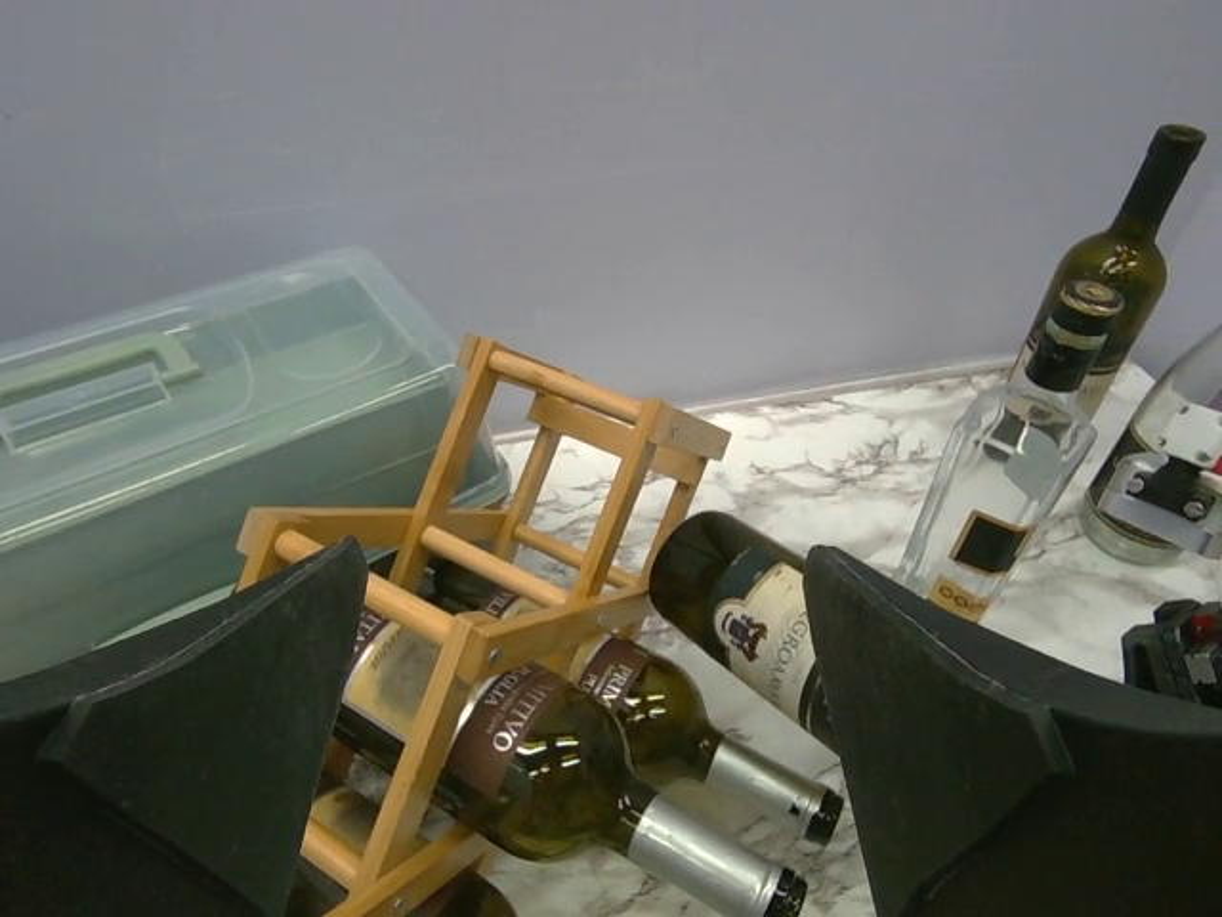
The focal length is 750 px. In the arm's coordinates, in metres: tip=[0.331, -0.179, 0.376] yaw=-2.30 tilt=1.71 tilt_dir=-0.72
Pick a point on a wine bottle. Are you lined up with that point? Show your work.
Wine bottle: pixel (537, 774)
Spot straight below the gripper: (589, 882)
Gap right in the image ≈ -0.023 m
Gap up in the image ≈ 0.044 m
Image right, in the arm's axes = (cos(yaw), sin(yaw)) = (cos(-2.30), sin(-2.30)) = (-0.666, -0.746)
Image up, in the arm's axes = (-sin(yaw), cos(yaw)) = (0.746, -0.666)
Move = gap right × image right + gap up × image up = -0.023 × (-0.666, -0.746) + 0.044 × (0.746, -0.666) = (0.048, -0.012) m
Goal = tip + move = (0.331, -0.179) + (0.048, -0.012) = (0.379, -0.191) m
Distance to move = √(0.048² + (-0.012)²) = 0.049 m
Lined up (within 0.02 m)? 0.049 ≥ 0.02, so no
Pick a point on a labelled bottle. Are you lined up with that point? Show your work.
Labelled bottle: pixel (652, 696)
Spot straight below the gripper: (589, 882)
Gap right in the image ≈ 0.029 m
Gap up in the image ≈ 0.117 m
Image right, in the arm's axes = (cos(yaw), sin(yaw)) = (cos(-2.30), sin(-2.30)) = (-0.666, -0.746)
Image up, in the arm's axes = (-sin(yaw), cos(yaw)) = (0.746, -0.666)
Move = gap right × image right + gap up × image up = 0.029 × (-0.666, -0.746) + 0.117 × (0.746, -0.666) = (0.068, -0.100) m
Goal = tip + move = (0.331, -0.179) + (0.068, -0.100) = (0.399, -0.279) m
Distance to move = √(0.068² + (-0.100)²) = 0.121 m
Lined up (within 0.02 m)? 0.121 ≥ 0.02, so no
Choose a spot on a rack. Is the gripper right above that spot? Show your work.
Rack: pixel (655, 438)
Spot straight below the gripper: (589, 882)
Gap right in the image ≈ 0.027 m
Gap up in the image ≈ 0.188 m
Image right, in the arm's axes = (cos(yaw), sin(yaw)) = (cos(-2.30), sin(-2.30)) = (-0.666, -0.746)
Image up, in the arm's axes = (-sin(yaw), cos(yaw)) = (0.746, -0.666)
Move = gap right × image right + gap up × image up = 0.027 × (-0.666, -0.746) + 0.188 × (0.746, -0.666) = (0.122, -0.145) m
Goal = tip + move = (0.331, -0.179) + (0.122, -0.145) = (0.453, -0.324) m
Distance to move = √(0.122² + (-0.145)²) = 0.189 m
Lined up (within 0.02 m)? 0.189 ≥ 0.02, so no
